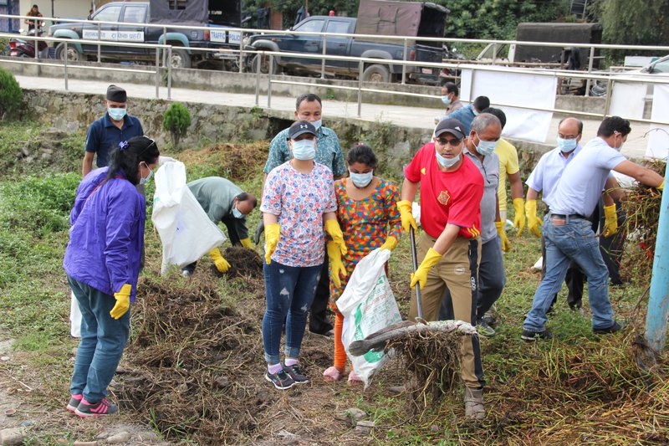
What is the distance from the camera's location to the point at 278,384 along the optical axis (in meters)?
4.28

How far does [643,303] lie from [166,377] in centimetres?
299

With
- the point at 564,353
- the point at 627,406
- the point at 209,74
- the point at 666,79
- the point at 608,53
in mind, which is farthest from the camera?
the point at 608,53

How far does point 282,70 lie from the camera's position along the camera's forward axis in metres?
17.0

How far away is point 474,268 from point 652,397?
3.83 ft

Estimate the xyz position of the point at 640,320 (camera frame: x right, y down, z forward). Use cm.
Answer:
(183, 58, 407)

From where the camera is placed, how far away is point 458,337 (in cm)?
373

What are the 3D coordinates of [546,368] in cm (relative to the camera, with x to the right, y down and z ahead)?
(128, 88, 410)

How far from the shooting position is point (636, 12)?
20.5 meters

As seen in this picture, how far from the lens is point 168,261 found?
19.5 feet

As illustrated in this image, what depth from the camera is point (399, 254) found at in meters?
7.15

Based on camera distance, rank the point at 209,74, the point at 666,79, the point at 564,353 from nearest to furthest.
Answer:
the point at 564,353 < the point at 666,79 < the point at 209,74

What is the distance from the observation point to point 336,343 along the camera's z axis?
14.7ft

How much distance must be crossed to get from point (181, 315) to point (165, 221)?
1138 mm

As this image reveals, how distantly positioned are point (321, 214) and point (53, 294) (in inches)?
106

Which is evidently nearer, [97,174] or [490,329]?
[97,174]

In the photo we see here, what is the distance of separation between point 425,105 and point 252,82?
12.3ft

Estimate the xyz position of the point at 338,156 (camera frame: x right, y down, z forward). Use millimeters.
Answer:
(28, -483, 4984)

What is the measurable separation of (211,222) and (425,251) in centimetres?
240

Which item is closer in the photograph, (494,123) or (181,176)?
(494,123)

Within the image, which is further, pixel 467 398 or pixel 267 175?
pixel 267 175

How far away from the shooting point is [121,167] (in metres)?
3.73

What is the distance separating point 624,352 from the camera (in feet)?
12.9
